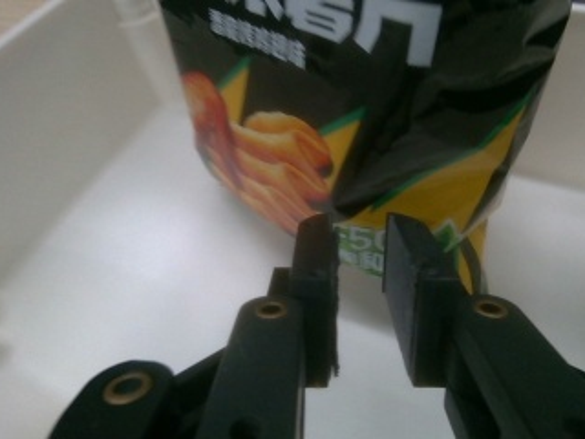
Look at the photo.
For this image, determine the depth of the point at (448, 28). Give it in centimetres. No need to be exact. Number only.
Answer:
8
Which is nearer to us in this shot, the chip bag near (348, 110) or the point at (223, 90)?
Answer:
chip bag near (348, 110)
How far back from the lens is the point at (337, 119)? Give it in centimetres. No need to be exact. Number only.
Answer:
11
